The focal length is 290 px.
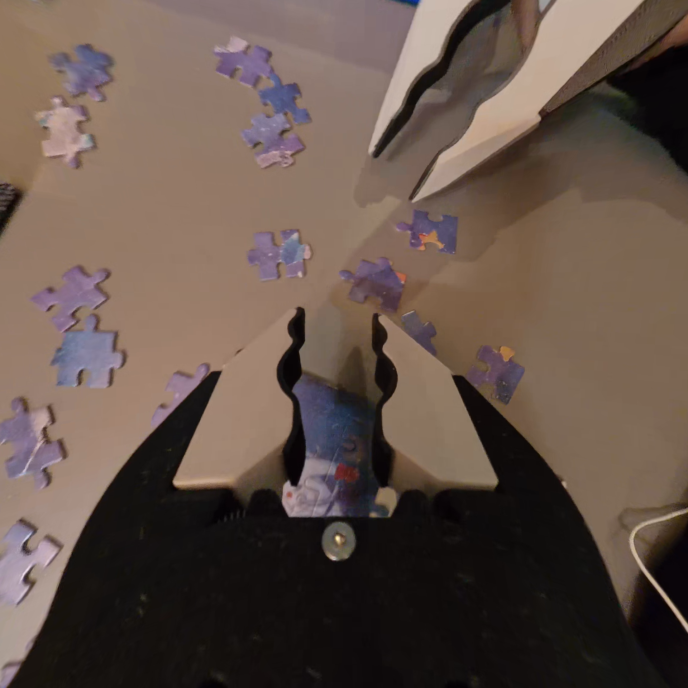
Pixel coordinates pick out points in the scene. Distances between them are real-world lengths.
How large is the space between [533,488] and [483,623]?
0.101ft

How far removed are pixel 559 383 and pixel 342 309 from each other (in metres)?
0.148

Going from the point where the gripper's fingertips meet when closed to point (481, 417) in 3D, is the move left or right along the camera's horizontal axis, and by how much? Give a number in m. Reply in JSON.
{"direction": "right", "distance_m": 0.038}

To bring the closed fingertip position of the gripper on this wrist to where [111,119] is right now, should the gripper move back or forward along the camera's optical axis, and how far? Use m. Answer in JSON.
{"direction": "forward", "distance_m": 0.031}

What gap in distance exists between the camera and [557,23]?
113 millimetres

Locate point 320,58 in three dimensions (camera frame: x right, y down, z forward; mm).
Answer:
(-16, -199, 201)

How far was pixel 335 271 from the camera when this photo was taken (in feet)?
0.603

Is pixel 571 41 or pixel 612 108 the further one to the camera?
pixel 612 108

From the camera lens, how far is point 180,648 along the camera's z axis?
3.9 cm

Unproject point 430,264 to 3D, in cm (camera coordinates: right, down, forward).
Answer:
(5.7, -5.2, 19.0)

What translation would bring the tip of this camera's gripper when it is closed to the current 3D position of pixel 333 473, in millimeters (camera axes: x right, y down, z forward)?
(-6, 89, 15)

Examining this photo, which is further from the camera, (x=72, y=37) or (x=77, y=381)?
(x=72, y=37)

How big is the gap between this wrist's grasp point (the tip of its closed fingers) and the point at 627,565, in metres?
0.228

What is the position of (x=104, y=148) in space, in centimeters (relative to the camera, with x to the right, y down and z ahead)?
(-15.0, -12.3, 18.1)

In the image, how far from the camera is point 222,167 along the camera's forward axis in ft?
0.610

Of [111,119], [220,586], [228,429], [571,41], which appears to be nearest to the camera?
[220,586]

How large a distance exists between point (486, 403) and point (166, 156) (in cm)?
22.9

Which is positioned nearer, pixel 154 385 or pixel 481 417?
pixel 481 417

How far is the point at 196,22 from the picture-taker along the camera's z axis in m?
0.197

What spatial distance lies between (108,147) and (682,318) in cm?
39.6

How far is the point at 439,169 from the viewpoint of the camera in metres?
0.151

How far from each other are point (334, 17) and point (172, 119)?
0.138 meters

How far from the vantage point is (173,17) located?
196 millimetres

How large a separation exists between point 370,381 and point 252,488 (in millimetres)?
119

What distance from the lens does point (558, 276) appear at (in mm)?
196

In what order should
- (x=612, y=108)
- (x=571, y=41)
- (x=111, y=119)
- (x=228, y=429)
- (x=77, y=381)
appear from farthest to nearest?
(x=612, y=108) > (x=111, y=119) > (x=77, y=381) > (x=571, y=41) > (x=228, y=429)

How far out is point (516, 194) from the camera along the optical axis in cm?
20.1
